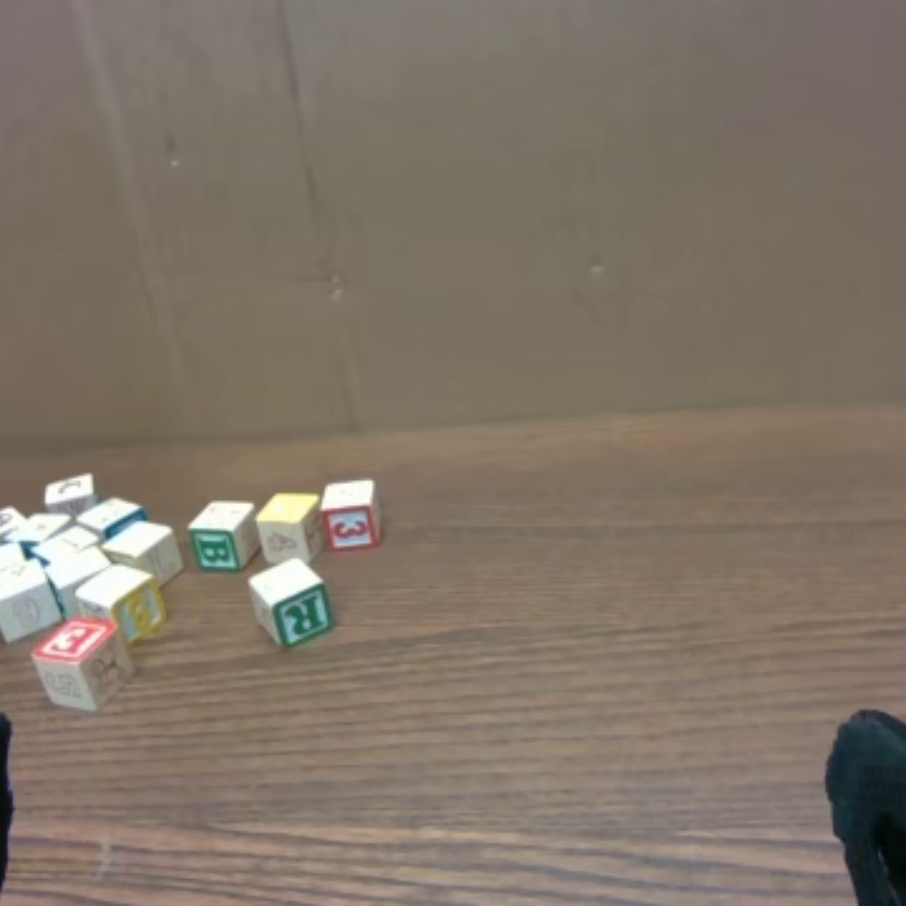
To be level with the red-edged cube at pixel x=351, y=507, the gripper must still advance 35 cm.
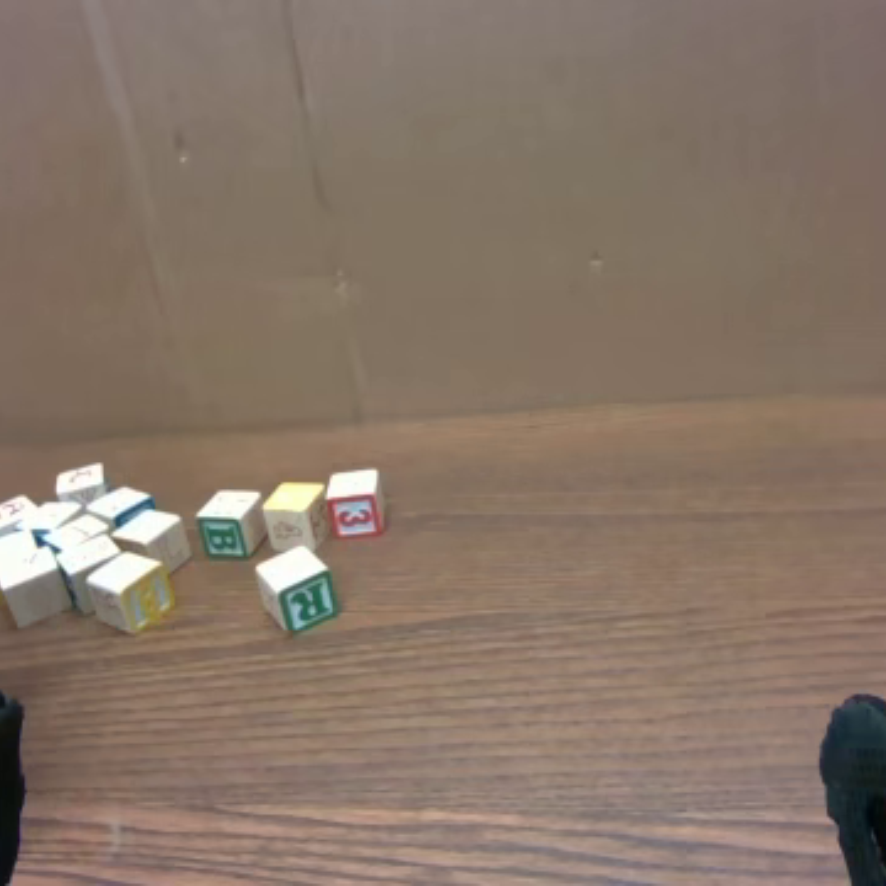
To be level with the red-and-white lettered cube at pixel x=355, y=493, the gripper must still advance 35 cm.
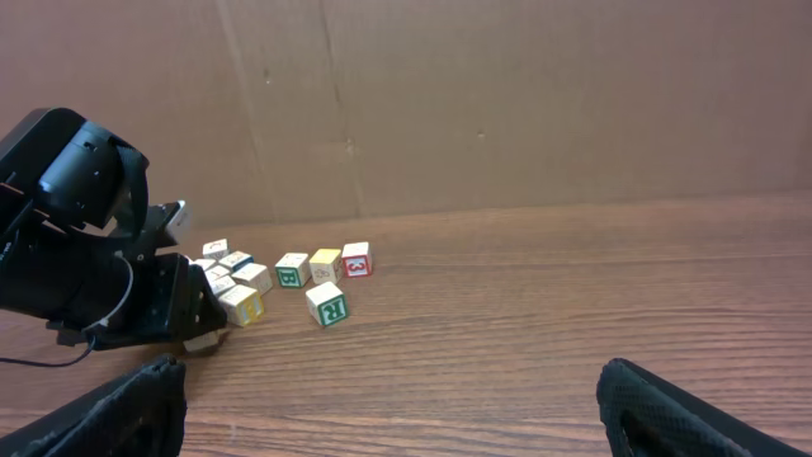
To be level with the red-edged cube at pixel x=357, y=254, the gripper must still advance 35 cm.
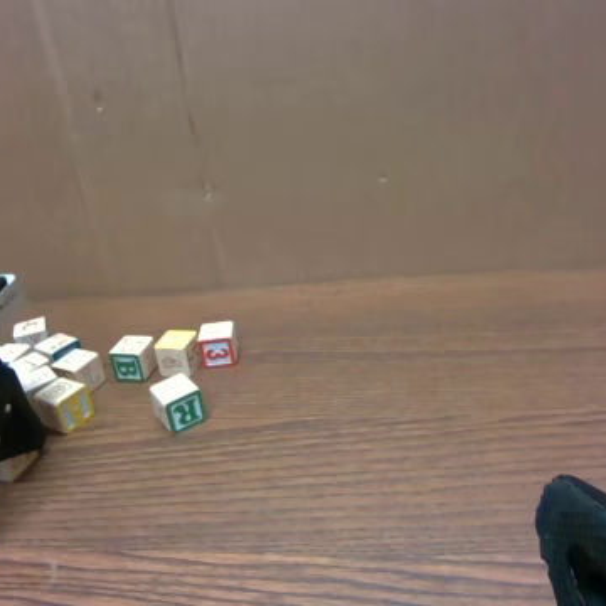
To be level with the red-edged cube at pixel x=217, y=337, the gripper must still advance 35 cm.
